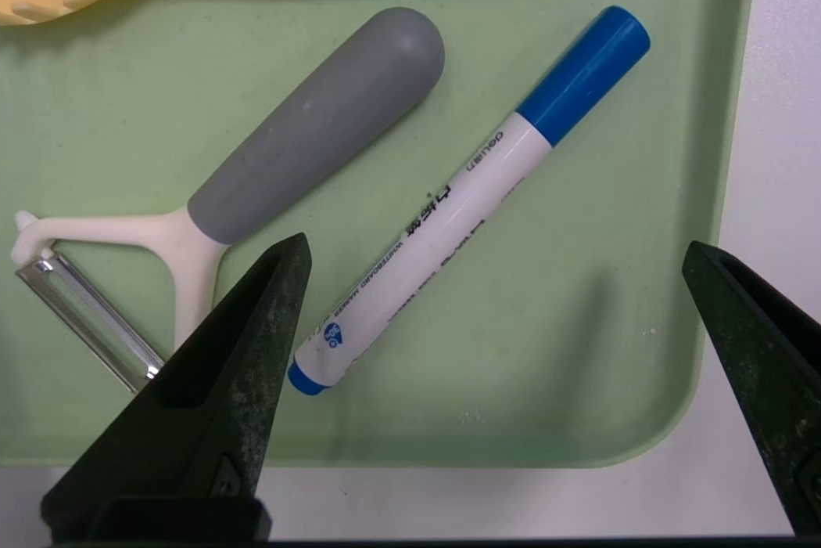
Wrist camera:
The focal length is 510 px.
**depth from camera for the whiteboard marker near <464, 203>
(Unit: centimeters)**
14.5 cm.

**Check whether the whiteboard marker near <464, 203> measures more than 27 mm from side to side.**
no

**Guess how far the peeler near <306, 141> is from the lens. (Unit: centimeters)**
Roughly 13.8 cm from the viewpoint.

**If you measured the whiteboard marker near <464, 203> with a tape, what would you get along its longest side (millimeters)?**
close to 146 mm

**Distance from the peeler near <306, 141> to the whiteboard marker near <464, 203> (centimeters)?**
Looks like 4.7 cm.

